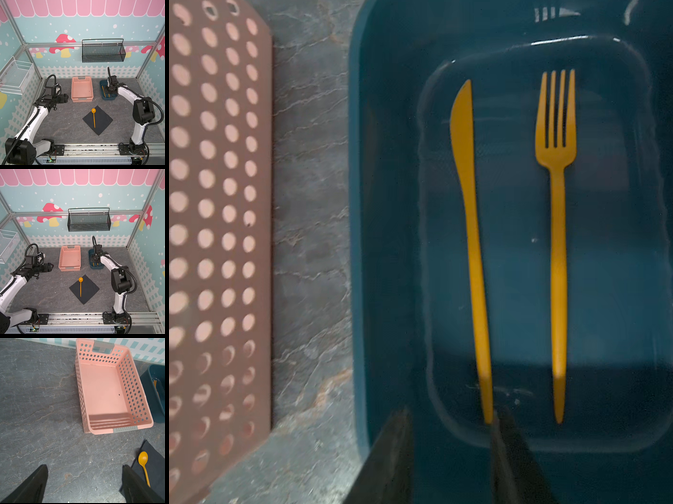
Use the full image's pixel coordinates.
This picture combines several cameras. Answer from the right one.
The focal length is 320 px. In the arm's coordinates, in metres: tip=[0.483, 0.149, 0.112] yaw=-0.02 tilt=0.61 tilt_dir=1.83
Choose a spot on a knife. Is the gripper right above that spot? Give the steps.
Knife: pixel (472, 230)
Spot straight below the gripper: (477, 362)
Offset right in the image ≈ -0.002 m
Offset up in the image ≈ 0.070 m
Image right, in the arm's axes = (cos(yaw), sin(yaw)) = (cos(-0.02), sin(-0.02)) = (1.000, -0.020)
Image up, in the arm's axes = (-sin(yaw), cos(yaw)) = (0.020, 1.000)
Move = offset right · image right + offset up · image up = -0.002 · (1.000, -0.020) + 0.070 · (0.020, 1.000) = (-0.001, 0.070) m
New position = tip + move = (0.483, 0.149) + (-0.001, 0.070) = (0.482, 0.219) m
Distance to move = √((-0.001)² + 0.070²) = 0.070 m
Lined up (within 0.02 m)? 0.070 ≥ 0.02, so no
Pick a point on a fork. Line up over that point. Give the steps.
Fork: pixel (558, 249)
Spot straight below the gripper: (477, 362)
Offset right in the image ≈ 0.046 m
Offset up in the image ≈ 0.059 m
Image right, in the arm's axes = (cos(yaw), sin(yaw)) = (cos(-0.02), sin(-0.02)) = (1.000, -0.020)
Image up, in the arm's axes = (-sin(yaw), cos(yaw)) = (0.020, 1.000)
Move = offset right · image right + offset up · image up = 0.046 · (1.000, -0.020) + 0.059 · (0.020, 1.000) = (0.047, 0.058) m
New position = tip + move = (0.483, 0.149) + (0.047, 0.058) = (0.530, 0.207) m
Distance to move = √(0.047² + 0.058²) = 0.075 m
Already lined up (within 0.02 m)? 0.075 ≥ 0.02, so no
